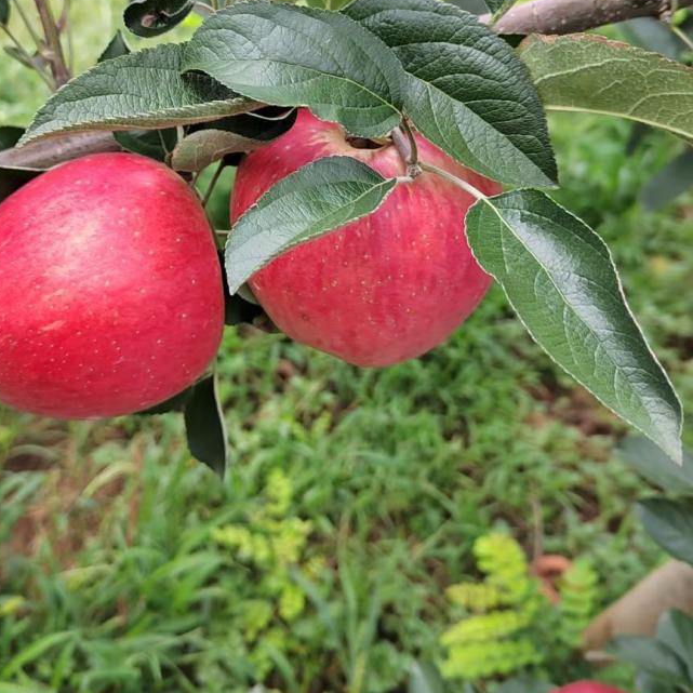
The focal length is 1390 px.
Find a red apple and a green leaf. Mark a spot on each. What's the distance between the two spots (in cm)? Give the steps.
Red apple: pixel (91, 289), depth ≈ 41.4 cm
Green leaf: pixel (574, 307), depth ≈ 35.2 cm
Offset across the image ≈ 13.0 cm
Depth offset = 41.4 - 35.2 = 6.2 cm
Total distance = √(offset across the image² + depth offset²) = √(13.0² + 6.2²) = 14.4 cm
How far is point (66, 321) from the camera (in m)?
0.413
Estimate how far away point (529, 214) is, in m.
0.372
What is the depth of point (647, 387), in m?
0.340
